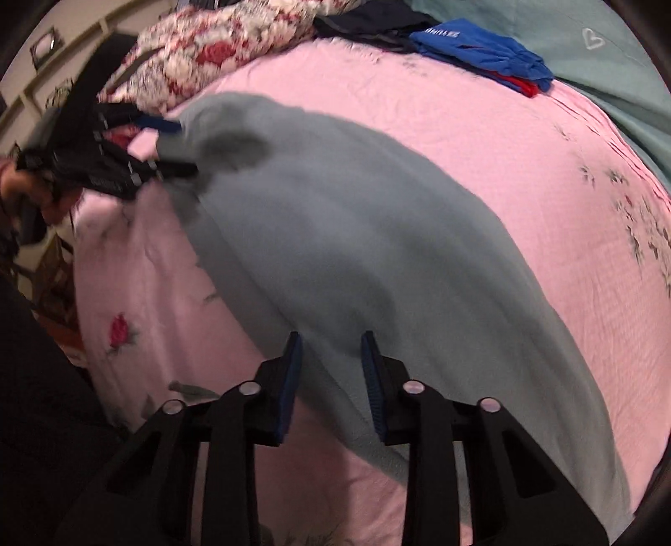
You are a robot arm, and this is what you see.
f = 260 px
Measured from the camera, the spot at pixel (178, 204) is nine inches away.
The camera is separated from the spot at pixel (276, 290) by seven inches.
Ranking the spot at pixel (169, 269) and the spot at pixel (407, 313) by depth, the farther comes out as the spot at pixel (169, 269).
